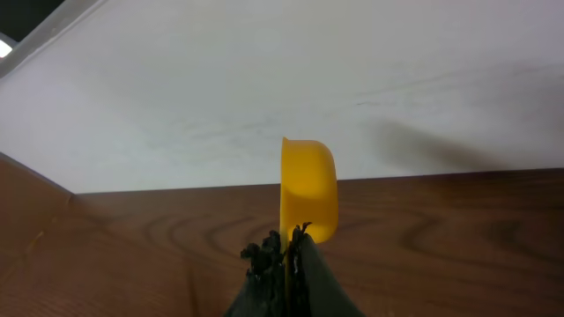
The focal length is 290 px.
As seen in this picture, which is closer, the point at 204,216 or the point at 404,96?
the point at 404,96

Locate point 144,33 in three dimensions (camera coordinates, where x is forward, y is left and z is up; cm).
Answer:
(32.4, 15.4, 14.1)

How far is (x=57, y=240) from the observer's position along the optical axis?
79.0 centimetres

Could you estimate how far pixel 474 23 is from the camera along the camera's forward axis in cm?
22.5

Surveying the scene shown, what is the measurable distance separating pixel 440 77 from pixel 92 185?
0.891m

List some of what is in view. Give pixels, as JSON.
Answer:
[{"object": "yellow plastic scoop", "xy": [308, 187]}]

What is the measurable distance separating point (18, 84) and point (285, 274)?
2.094 feet

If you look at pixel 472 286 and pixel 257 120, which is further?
pixel 257 120

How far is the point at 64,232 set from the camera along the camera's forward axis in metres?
0.796

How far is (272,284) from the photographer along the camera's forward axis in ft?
0.223

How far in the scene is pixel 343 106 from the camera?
33.2cm

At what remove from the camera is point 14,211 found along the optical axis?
82.8 cm

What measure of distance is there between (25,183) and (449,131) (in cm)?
110.0

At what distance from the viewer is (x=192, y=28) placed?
0.989 ft

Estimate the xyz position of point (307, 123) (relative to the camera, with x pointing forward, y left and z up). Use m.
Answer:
(0.369, -0.037, 0.043)

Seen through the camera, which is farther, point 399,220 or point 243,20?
point 399,220

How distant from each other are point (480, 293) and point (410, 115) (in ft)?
0.629

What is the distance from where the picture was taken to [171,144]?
0.507 metres
